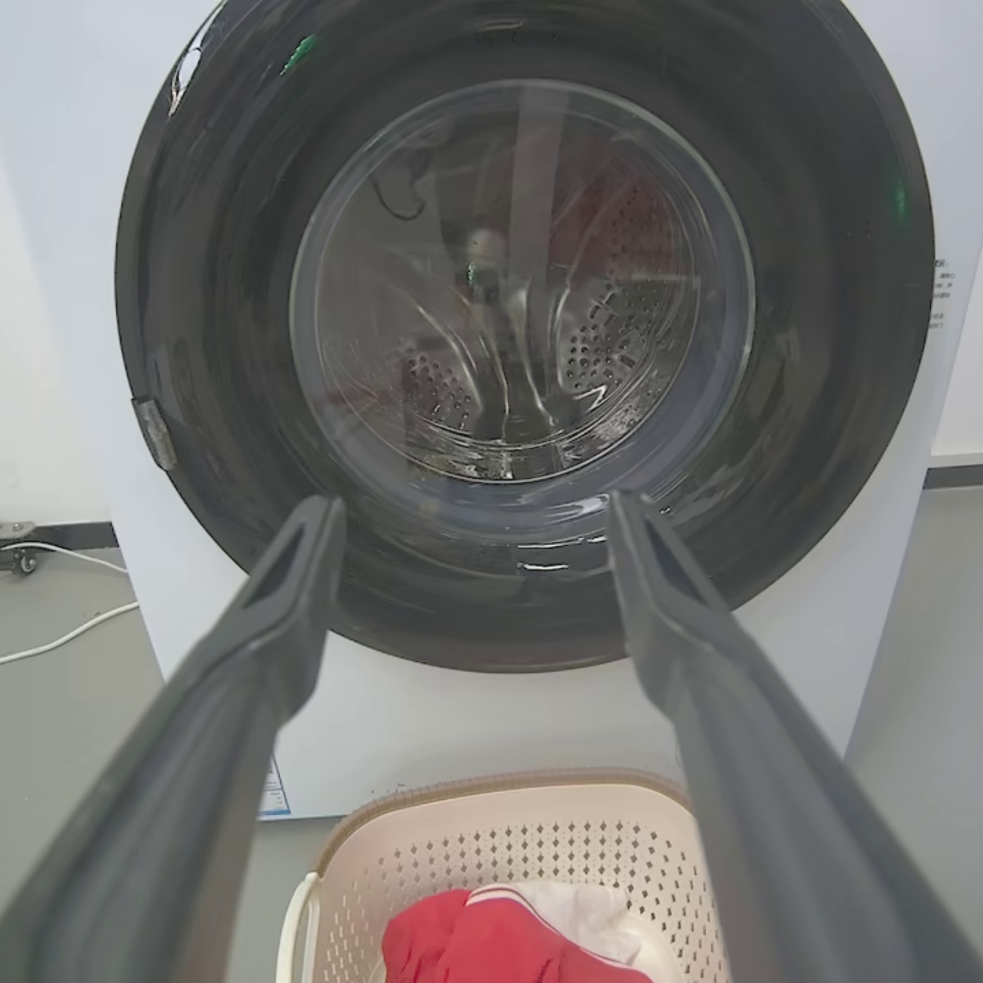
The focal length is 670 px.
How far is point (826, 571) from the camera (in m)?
0.526
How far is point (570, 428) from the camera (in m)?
0.511
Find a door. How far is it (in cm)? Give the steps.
Location: (849, 357)
Opposite edges: (120, 336), (924, 336)
Apparent size = 924 - 120 = 804 px
True size ≈ 48.5 cm
Distance from the camera = focal length * true size / apparent size = 670 * 48.5 / 804 = 40.4 cm
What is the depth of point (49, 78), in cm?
36.1
